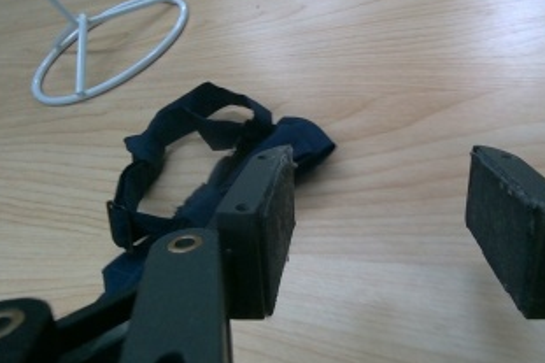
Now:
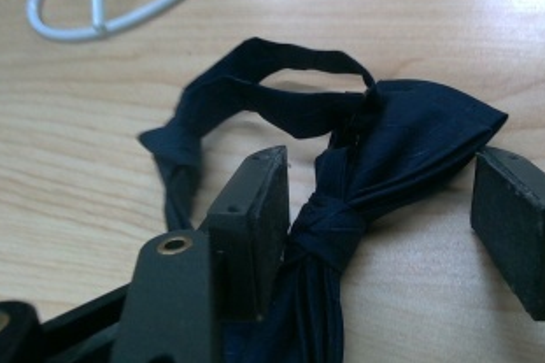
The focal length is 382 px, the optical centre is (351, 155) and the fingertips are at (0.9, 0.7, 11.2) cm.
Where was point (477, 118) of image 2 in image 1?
[311, 142]
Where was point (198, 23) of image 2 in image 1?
[151, 86]
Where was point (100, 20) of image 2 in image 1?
[81, 87]
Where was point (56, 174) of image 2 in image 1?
[38, 197]
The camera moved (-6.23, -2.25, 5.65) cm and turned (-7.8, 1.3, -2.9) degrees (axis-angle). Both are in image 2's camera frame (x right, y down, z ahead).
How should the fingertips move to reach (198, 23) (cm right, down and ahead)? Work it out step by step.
Match in image 1: (151, 86)
Lens distortion: small
With the camera's turn undone = (151, 86) rotated by (7.8, -1.3, 2.9) degrees = (137, 18)
Parallax in x = 137 − 198 = -61 px
Pixels from centre = 137 − 351 = -214 px
Depth = (focal length × move right − pixels from centre × move ahead) ÷ parallax = (382 × (-6.23) − (-214) × 5.65) ÷ (-61) = (-2379.86 − (-1209.1)) ÷ (-61) = -1170.76 ÷ (-61) = 19.2 cm
Right of the camera = (x − centre x) × depth ÷ focal length = (198 − 351) × 19.2 ÷ 382 = -7.7 cm
Down from the camera = (y − centre y) × depth ÷ focal length = (23 − 155) × 19.2 ÷ 382 = -6.6 cm
Offset = (right, down, depth) − fingertips = (-7.7, -6.6, 19.2) − (0.9, 0.7, 11.2) = (-8.6, -7.3, 8.0) cm
Would closing now pinch that exact spot? no
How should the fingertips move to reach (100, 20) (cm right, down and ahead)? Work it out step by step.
Match in image 1: (81, 87)
Lens distortion: small
With the camera's turn undone = (81, 87) rotated by (7.8, -1.3, 2.9) degrees = (63, 15)
Parallax in x = 63 − 100 = -37 px
Pixels from centre = 63 − 351 = -288 px
Depth = (focal length × move right − pixels from centre × move ahead) ÷ parallax = (382 × (-6.23) − (-288) × 5.65) ÷ (-37) = (-2379.86 − (-1627.2)) ÷ (-37) = -752.66 ÷ (-37) = 20.3 cm
Right of the camera ≈ -13.5 cm
Down from the camera ≈ -7.3 cm
Offset = (right, down, depth) − fingertips = (-13.5, -7.3, 20.3) − (0.9, 0.7, 11.2) = (-14.4, -8.0, 9.1) cm
Would closing now pinch that exact spot? no
